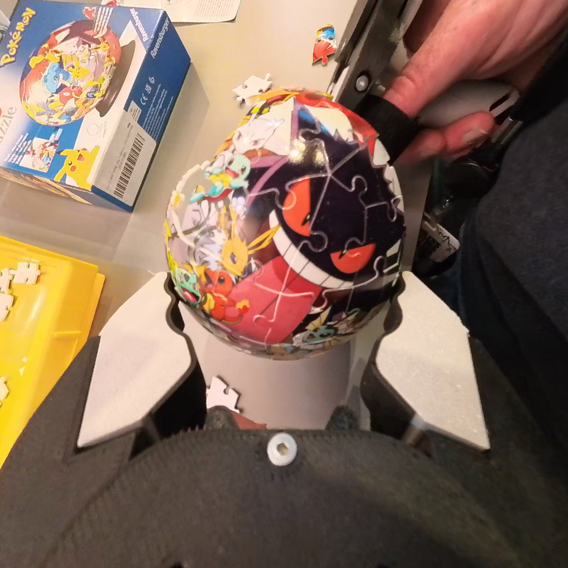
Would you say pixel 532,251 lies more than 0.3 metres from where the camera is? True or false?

False.

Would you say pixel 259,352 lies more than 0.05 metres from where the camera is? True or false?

True.

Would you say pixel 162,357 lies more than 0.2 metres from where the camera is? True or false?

False.

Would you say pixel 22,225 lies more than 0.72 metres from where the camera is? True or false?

False.

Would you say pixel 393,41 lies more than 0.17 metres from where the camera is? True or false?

False.

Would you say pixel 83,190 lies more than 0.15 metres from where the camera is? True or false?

True.

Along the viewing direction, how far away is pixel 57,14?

It's roughly 0.254 metres from the lens.

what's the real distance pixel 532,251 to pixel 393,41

Just about 0.122 metres.

